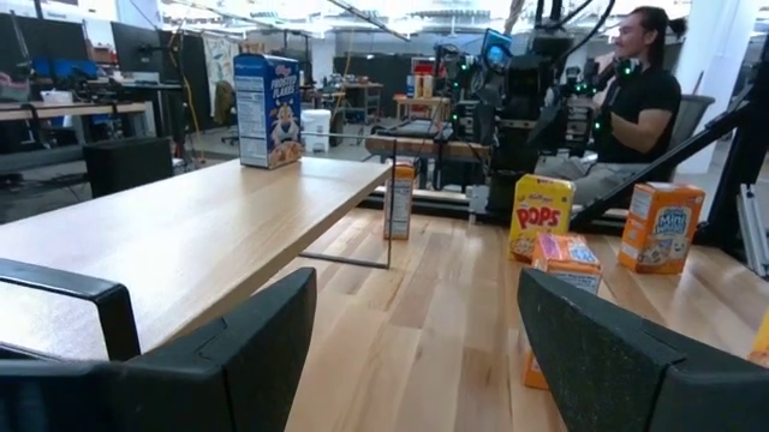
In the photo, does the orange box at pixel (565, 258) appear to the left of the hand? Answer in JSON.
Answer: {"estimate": false}
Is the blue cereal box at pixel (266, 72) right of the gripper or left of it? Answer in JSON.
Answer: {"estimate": "left"}
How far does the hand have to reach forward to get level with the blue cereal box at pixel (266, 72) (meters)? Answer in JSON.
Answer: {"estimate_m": 0.35}
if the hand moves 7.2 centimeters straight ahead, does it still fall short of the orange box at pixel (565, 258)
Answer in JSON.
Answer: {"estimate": true}
